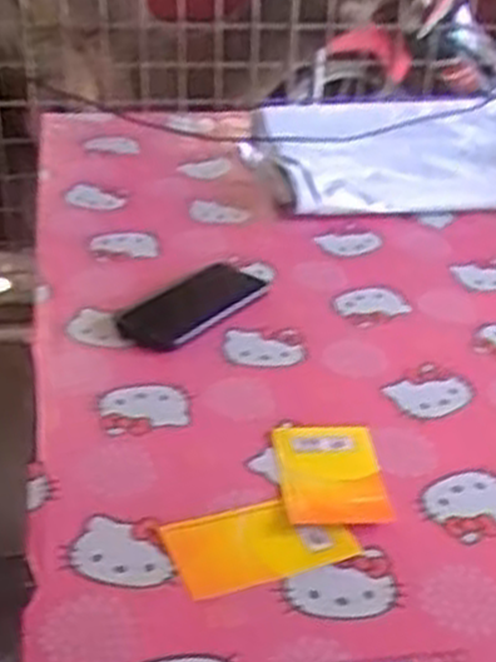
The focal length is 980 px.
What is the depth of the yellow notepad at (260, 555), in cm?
71.9
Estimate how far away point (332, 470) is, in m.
0.78
